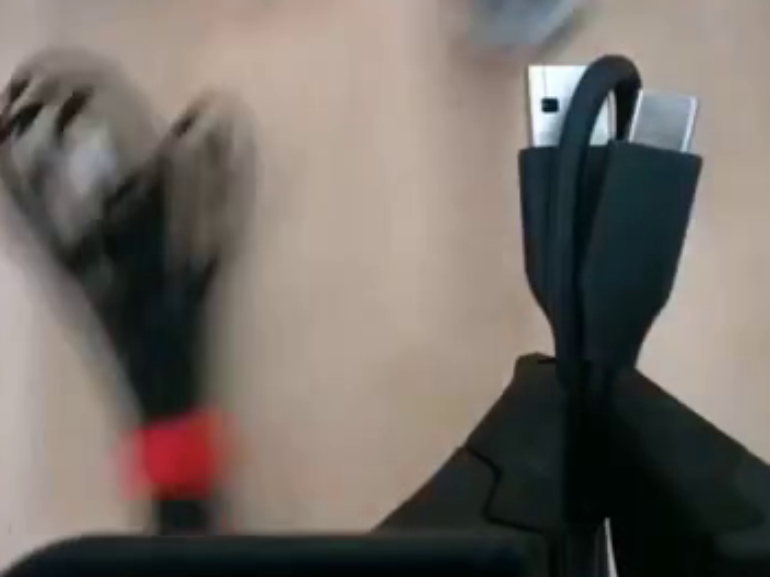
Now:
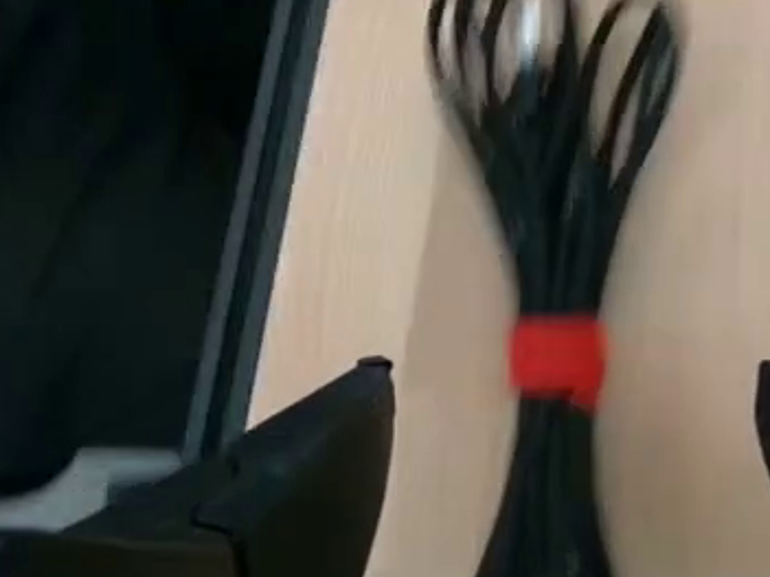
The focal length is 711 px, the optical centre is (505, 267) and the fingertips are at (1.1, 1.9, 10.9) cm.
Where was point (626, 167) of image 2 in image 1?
[207, 268]
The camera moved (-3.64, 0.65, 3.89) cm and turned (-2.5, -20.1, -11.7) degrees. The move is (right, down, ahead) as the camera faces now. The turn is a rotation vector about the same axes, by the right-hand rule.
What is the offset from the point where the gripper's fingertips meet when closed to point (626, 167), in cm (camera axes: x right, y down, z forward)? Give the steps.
In image 1: (207, 268)
Lens distortion: small
With the camera's turn undone = (207, 268) rotated by (2.5, 20.1, 11.7) degrees = (479, 206)
Shift in x = 479 − 626 = -147 px
Pixels from centre = 479 − 505 = -26 px
Depth = (focal length × move right − pixels from centre × move ahead) ÷ shift = (711 × (-3.64) − (-26) × 3.89) ÷ (-147) = (-2588.04 − (-101.14)) ÷ (-147) = -2486.9 ÷ (-147) = 16.9 cm
Right of the camera = (x − centre x) × depth ÷ focal length = (626 − 505) × 16.9 ÷ 711 = 2.9 cm
Down from the camera = (y − centre y) × depth ÷ focal length = (167 − 267) × 16.9 ÷ 711 = -2.4 cm
From the fingertips = (right, down, depth) − fingertips = (2.9, -2.4, 16.9) − (1.1, 1.9, 10.9) = (1.8, -4.3, 6.0) cm
Between the fingers? no
